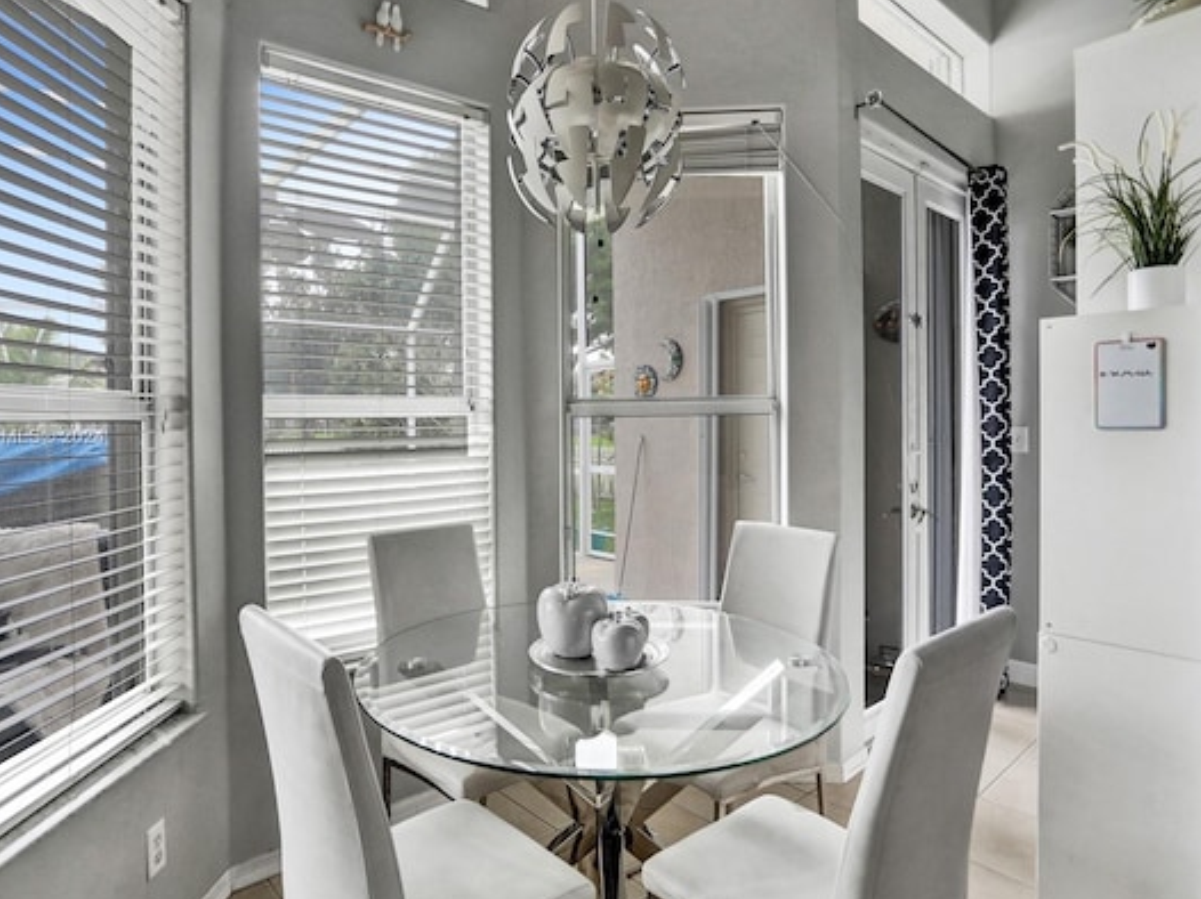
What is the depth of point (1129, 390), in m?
1.77
